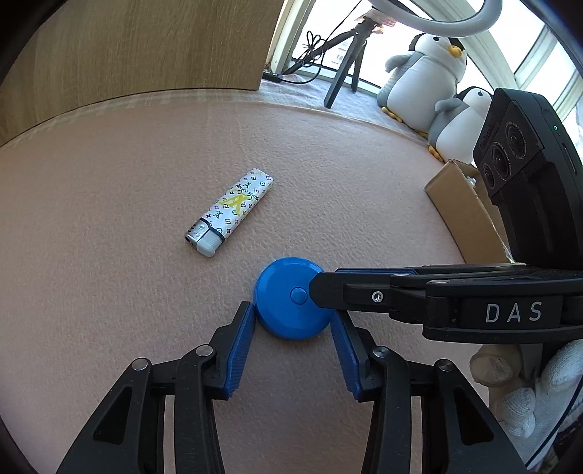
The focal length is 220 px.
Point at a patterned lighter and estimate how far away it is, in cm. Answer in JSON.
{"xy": [219, 221], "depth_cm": 13.9}
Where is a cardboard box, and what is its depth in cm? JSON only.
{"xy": [472, 219], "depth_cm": 21.1}
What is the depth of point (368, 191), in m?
0.222
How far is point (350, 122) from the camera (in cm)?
29.9
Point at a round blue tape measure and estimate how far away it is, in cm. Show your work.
Pixel: (286, 308)
Edge pixels: (281, 258), (301, 339)
Apparent size = sqrt((301 - 281)^2 + (339 - 258)^2) = 83 px
Actual size ≈ 4.7 cm
Depth = focal length * actual size / apparent size = 220 * 4.7 / 83 = 12.5 cm
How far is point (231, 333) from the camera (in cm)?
8.8
